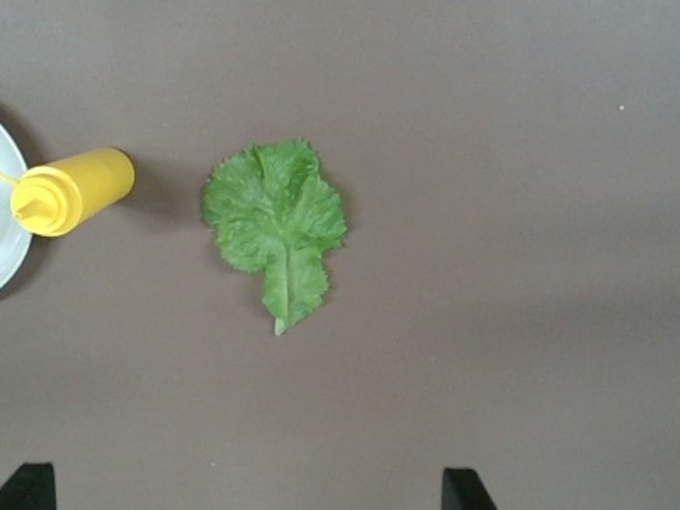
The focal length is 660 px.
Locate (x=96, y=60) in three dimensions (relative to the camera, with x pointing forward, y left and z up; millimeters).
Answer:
(536, 205, 164)

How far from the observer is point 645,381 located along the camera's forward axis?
623mm

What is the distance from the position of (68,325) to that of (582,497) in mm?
515

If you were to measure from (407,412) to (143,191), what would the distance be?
315mm

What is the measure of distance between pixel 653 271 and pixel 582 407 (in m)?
0.141

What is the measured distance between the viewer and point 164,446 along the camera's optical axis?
2.052 ft

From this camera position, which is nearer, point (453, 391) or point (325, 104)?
point (325, 104)

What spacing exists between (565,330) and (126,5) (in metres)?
0.474

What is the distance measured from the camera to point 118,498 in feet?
2.094

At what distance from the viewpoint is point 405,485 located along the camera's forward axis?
0.642m

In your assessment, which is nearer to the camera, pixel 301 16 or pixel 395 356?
pixel 301 16

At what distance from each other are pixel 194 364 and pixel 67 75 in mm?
279

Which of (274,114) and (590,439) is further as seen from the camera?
(590,439)

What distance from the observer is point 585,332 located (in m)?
0.609

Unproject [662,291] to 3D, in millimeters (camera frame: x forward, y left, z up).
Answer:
(602, -286, -32)

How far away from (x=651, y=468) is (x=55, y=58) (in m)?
0.659

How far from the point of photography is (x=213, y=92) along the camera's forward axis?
0.547 metres

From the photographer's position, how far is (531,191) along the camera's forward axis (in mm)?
575

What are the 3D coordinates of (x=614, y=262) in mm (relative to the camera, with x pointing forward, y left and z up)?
(594, -241, -6)

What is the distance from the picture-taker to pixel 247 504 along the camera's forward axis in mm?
643

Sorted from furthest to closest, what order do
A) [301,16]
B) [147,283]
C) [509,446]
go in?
[509,446] → [147,283] → [301,16]

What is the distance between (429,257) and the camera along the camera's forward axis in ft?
1.928

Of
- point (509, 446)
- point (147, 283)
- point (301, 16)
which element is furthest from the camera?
point (509, 446)
